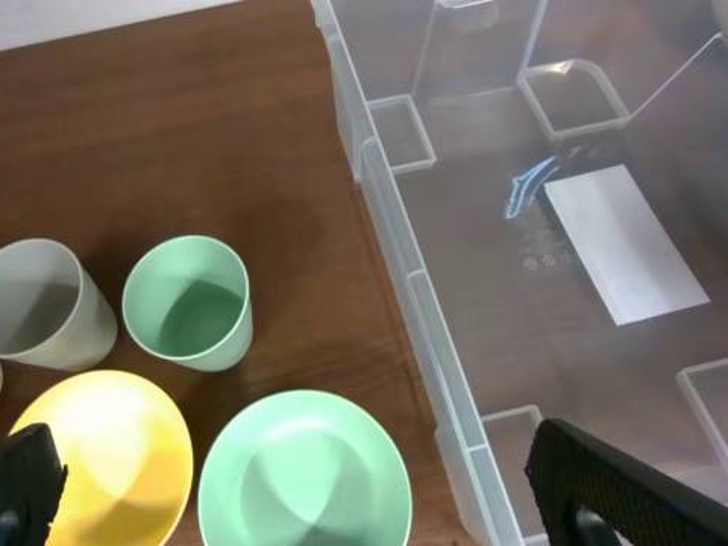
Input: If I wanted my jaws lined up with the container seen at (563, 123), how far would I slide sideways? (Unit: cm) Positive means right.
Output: +22.8
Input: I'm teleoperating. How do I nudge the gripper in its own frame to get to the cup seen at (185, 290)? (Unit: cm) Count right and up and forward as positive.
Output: -8.1, -9.3, +24.0
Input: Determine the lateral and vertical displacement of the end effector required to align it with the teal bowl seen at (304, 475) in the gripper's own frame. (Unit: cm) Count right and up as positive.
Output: +0.3, -18.8
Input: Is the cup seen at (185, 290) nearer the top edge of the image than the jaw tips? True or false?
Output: true
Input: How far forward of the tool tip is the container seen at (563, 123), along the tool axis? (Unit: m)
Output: 0.368
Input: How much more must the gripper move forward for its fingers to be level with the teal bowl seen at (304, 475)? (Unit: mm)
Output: 161
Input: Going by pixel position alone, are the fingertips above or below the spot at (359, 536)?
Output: above
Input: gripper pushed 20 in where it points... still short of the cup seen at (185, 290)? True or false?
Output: false
